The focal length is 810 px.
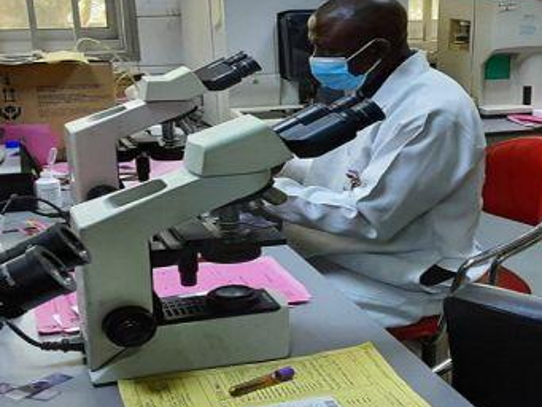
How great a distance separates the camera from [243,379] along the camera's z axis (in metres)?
1.11

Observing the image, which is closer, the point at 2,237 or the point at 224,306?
the point at 224,306

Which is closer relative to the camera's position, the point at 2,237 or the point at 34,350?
the point at 34,350

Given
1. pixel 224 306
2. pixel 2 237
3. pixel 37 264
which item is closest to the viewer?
pixel 37 264

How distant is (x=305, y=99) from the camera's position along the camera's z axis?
2659 mm

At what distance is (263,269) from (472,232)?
1.86 ft

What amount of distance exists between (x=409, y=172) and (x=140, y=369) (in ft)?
2.54

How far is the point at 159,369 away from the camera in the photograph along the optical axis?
1132 mm

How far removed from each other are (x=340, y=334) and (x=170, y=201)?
1.21 ft

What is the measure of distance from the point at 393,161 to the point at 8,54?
1782 millimetres

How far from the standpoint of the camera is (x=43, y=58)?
100 inches

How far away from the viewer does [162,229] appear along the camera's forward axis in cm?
106

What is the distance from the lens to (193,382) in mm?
1111

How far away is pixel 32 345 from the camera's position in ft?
4.04

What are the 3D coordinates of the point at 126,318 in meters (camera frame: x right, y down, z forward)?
(-0.18, 0.15, 1.07)

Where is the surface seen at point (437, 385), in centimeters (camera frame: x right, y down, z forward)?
(22, 24, 109)

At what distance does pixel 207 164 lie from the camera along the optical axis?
3.33 ft

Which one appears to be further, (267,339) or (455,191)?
(455,191)

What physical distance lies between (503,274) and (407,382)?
98cm

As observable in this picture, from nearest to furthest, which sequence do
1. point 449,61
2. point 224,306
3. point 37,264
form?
point 37,264 → point 224,306 → point 449,61

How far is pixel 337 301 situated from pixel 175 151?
3.16 ft

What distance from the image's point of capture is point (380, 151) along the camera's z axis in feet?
5.75

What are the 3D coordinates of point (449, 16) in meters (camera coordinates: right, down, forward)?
(0.66, -0.70, 2.95)
